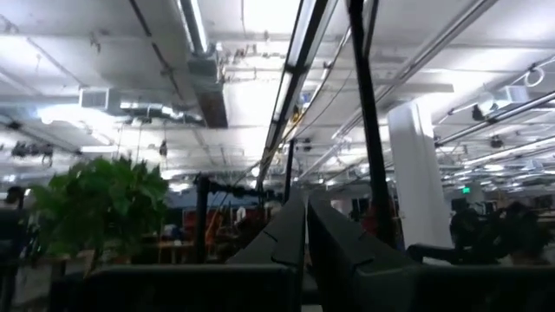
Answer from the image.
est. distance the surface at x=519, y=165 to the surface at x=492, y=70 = 2.30 metres
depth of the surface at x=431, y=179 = 3.59 metres
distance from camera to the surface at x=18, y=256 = 3.32 metres
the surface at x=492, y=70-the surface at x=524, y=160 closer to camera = the surface at x=492, y=70
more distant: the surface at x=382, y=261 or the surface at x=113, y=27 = the surface at x=113, y=27
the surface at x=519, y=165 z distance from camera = 4.63 metres
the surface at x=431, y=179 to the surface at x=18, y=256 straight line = 5.15 metres
